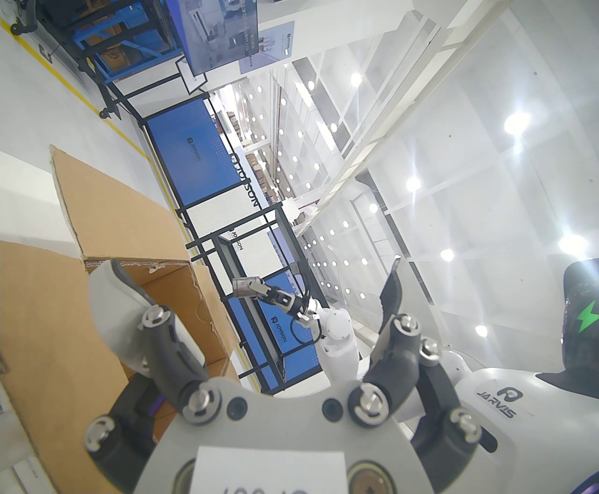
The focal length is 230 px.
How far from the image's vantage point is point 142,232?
1.073ft

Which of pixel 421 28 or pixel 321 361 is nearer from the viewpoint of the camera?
pixel 321 361

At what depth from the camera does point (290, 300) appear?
22.24 inches

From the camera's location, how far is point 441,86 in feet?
12.072

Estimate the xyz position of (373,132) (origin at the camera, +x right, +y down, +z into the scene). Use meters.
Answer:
(1.797, -2.450, 4.523)

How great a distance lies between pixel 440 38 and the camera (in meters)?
2.959

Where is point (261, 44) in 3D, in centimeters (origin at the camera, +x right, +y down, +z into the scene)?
(-32.8, -272.8, 281.5)

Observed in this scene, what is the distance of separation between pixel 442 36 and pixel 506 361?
19.795 ft

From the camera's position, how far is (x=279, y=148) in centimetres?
615.6

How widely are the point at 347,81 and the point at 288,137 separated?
1.882 metres

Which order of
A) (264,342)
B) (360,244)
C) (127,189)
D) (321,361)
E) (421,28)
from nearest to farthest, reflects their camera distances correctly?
(127,189)
(321,361)
(264,342)
(421,28)
(360,244)

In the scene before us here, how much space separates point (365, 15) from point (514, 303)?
5465mm

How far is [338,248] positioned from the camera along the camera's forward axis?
22.570ft

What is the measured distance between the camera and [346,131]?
526.3 cm

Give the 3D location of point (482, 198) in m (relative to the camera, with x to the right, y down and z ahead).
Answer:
(3.511, -0.944, 3.841)

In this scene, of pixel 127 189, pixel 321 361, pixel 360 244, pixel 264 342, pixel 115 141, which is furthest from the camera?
pixel 360 244

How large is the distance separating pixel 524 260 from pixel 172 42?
19.544 ft

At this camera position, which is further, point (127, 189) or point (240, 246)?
point (240, 246)

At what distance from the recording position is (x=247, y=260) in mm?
3282

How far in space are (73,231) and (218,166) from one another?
134.81 inches

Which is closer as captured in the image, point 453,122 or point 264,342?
point 264,342

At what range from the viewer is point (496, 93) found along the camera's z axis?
3092 mm

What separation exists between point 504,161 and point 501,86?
1114 mm
